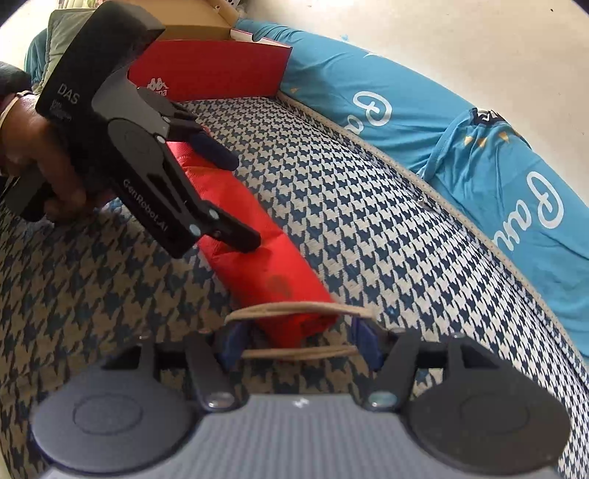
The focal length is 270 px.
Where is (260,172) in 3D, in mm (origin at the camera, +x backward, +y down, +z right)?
(-296, -91, -46)

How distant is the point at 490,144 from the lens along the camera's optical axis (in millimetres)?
308

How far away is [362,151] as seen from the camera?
16.49 inches

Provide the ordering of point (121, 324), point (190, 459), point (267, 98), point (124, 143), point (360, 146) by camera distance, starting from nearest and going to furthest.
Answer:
point (190, 459), point (124, 143), point (121, 324), point (360, 146), point (267, 98)

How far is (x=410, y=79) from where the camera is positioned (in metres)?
0.376

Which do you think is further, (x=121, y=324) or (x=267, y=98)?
(x=267, y=98)

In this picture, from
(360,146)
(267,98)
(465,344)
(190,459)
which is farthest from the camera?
(267,98)

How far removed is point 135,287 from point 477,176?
0.428 meters

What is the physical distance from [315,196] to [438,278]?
155 millimetres

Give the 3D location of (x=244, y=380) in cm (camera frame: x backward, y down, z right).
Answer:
(-14.3, 7.2, -3.3)

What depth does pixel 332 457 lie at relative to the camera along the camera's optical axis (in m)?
0.040

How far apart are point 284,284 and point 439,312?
0.153 meters

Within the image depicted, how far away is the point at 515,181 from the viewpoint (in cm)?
29.5

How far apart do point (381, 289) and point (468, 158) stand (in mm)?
270

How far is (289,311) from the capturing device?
13.8 centimetres

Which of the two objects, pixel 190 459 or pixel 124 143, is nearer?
pixel 190 459

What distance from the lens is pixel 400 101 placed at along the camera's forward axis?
0.387 metres

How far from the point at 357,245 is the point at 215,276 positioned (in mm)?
133

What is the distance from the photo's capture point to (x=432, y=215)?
1.143ft

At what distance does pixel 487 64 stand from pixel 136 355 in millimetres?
589

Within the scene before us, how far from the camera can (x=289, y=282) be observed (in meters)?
0.163

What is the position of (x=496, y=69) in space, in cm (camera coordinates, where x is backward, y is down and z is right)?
(-30.6, -32.6, 34.6)

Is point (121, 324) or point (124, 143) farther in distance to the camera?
point (121, 324)
